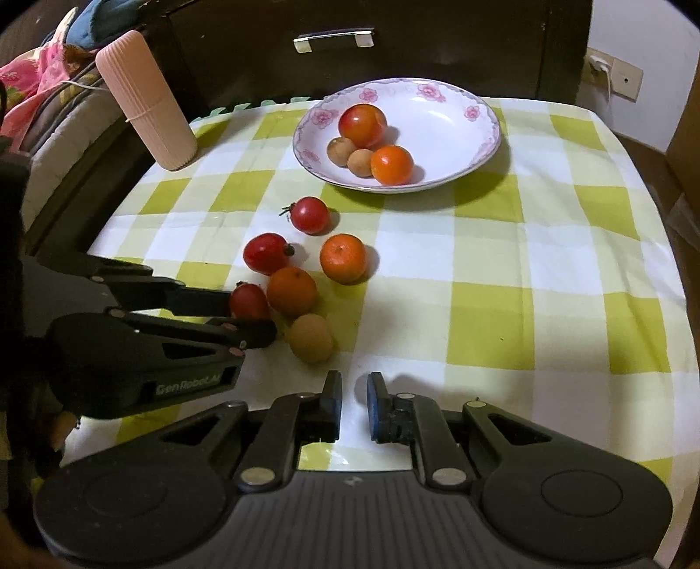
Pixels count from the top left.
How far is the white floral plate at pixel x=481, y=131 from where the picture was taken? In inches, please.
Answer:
9.6 in
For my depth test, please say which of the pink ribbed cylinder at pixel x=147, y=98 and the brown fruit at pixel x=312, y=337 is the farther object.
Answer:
the pink ribbed cylinder
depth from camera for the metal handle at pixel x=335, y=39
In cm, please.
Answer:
26.4 cm
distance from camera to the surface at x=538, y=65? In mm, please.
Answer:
234 mm
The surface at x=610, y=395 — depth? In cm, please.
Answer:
15.0 cm
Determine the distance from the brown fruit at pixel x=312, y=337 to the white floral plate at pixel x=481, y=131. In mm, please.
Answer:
226 mm
